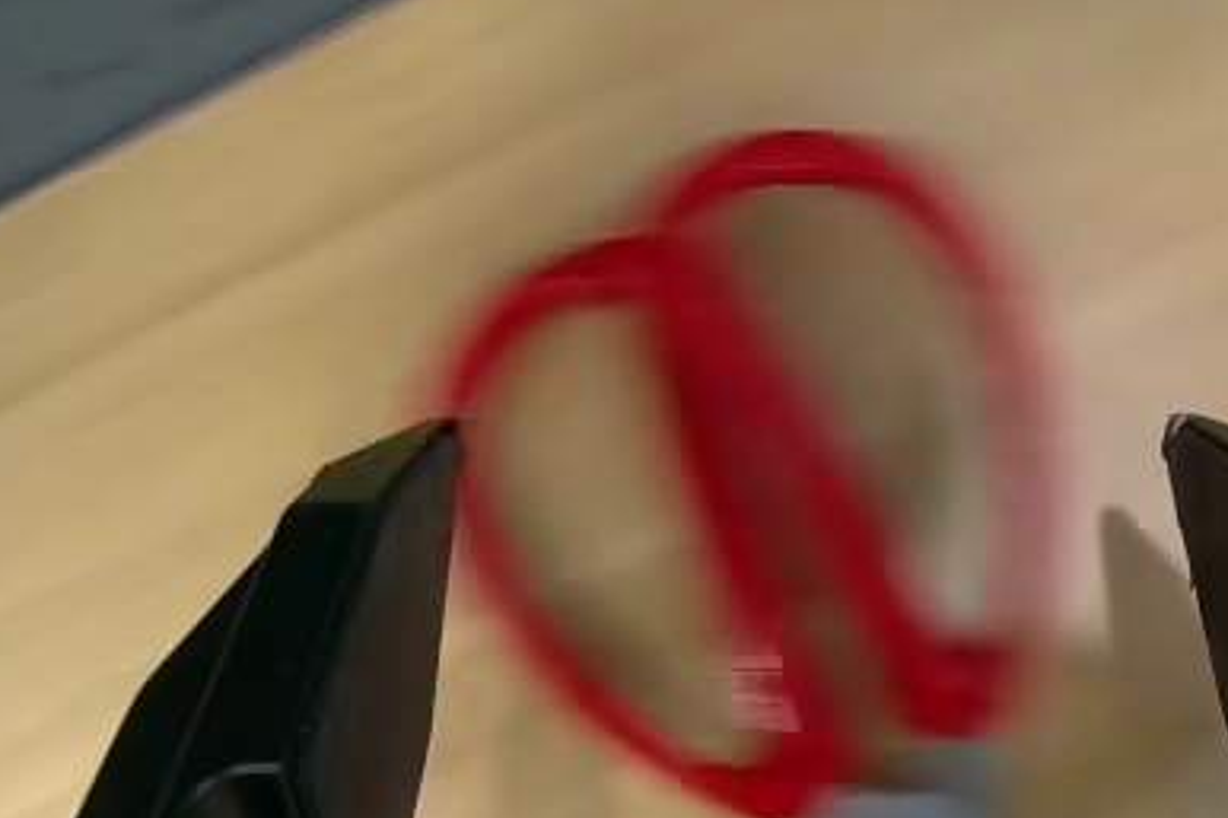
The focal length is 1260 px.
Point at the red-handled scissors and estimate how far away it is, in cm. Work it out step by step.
Location: (758, 450)
Opposite edges: (690, 169), (829, 816)
Apparent size = √((829 − 690)² + (816 − 169)²) = 662 px
Actual size ≈ 9.5 cm
Depth = focal length × actual size / apparent size = 1260 × 9.5 / 662 = 18.1 cm
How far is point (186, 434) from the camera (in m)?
0.197
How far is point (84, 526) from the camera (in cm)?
19.7
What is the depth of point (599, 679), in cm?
17.9
